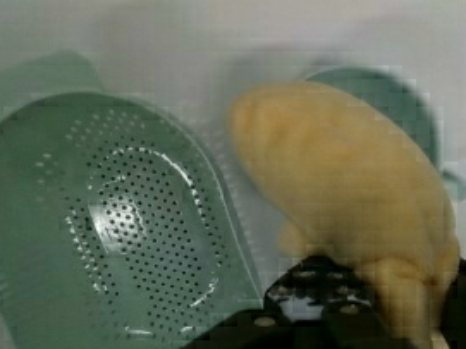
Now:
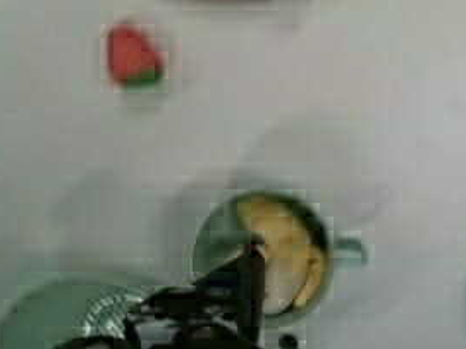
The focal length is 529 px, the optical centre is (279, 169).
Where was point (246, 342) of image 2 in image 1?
on the gripper
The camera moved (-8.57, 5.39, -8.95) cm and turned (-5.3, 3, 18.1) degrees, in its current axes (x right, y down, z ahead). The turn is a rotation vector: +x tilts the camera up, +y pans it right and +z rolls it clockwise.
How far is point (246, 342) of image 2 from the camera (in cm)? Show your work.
In image 1: it moves with the camera, so can't triangulate
Depth by eye ≈ 10.0 cm
